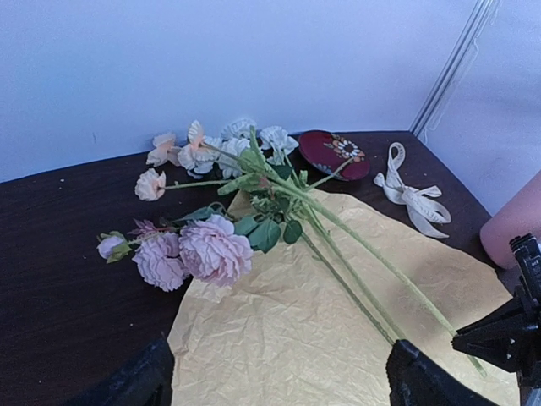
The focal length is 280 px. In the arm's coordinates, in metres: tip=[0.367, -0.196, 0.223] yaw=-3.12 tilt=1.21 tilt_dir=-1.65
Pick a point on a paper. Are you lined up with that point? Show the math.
Paper: at (281, 338)
Where the gripper would land if lowered vertically: below the picture
Offset right in the picture ≈ 0.053 m
Offset up in the picture ≈ 0.082 m
Picture right, in the arm's axes = (cos(yaw), sin(yaw)) = (cos(-3.12), sin(-3.12)) = (-1.000, -0.022)
Picture up, in the arm's axes = (-sin(yaw), cos(yaw)) = (0.022, -1.000)
Move = offset right × picture right + offset up × picture up = 0.053 × (-1.000, -0.022) + 0.082 × (0.022, -1.000) = (-0.051, -0.083) m
Goal = tip + move = (0.367, -0.196) + (-0.051, -0.083) = (0.316, -0.279) m
Distance to move = √((-0.051)² + (-0.083)²) = 0.097 m
Lined up (within 0.02 m)? 0.097 ≥ 0.02, so no
